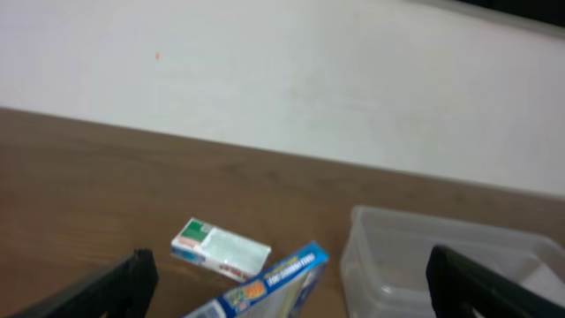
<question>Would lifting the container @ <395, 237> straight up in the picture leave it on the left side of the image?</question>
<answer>no</answer>
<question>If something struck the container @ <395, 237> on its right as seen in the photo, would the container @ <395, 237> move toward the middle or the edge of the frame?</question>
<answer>the middle</answer>
